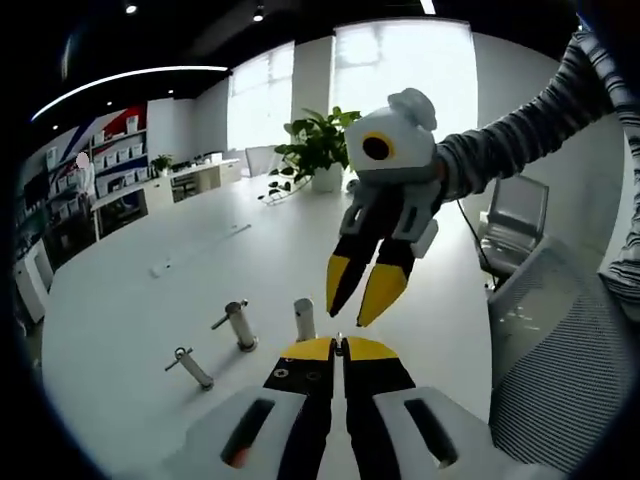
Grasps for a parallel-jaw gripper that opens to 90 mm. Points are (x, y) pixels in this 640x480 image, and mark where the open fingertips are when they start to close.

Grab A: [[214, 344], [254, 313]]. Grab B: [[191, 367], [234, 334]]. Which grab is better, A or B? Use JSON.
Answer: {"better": "A", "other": "finger_hits_object"}

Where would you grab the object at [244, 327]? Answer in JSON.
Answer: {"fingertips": [[208, 348], [264, 313]]}

